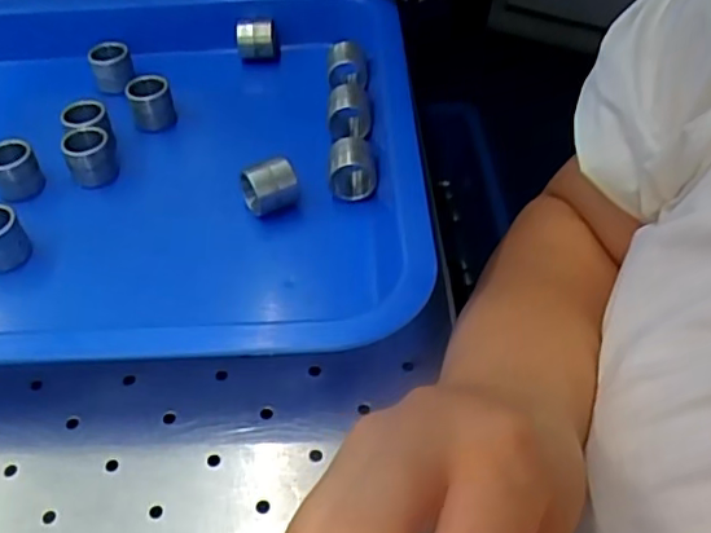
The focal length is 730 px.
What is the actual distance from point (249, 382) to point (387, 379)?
0.193ft

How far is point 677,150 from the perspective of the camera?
25.9 centimetres

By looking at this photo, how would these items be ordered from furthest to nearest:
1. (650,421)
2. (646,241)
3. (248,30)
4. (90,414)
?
(248,30) > (90,414) > (646,241) > (650,421)

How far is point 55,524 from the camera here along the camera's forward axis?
26.4 cm

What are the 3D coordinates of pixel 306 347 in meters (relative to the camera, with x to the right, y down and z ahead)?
(-0.019, 0.031, 0.276)

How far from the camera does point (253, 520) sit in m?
0.26

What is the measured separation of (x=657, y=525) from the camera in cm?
21.3

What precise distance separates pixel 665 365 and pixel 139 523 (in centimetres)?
19.0

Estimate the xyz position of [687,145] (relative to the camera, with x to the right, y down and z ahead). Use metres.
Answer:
(0.114, -0.042, 0.255)

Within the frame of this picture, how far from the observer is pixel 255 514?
0.27m

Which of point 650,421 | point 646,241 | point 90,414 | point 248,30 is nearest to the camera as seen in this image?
point 650,421

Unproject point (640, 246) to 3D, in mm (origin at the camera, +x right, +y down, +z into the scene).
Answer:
(103, -7, 266)

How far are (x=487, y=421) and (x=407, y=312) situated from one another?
110 millimetres

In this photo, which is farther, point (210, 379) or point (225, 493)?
point (210, 379)

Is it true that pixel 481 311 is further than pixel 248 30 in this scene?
No

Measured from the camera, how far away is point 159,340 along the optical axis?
27.6 centimetres

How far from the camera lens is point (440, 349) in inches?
12.15

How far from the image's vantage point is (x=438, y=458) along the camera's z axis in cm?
17.4

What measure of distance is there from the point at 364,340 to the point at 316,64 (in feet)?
0.86

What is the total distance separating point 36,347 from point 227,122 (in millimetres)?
246

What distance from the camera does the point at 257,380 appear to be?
0.31m

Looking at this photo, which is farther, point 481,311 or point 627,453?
point 481,311
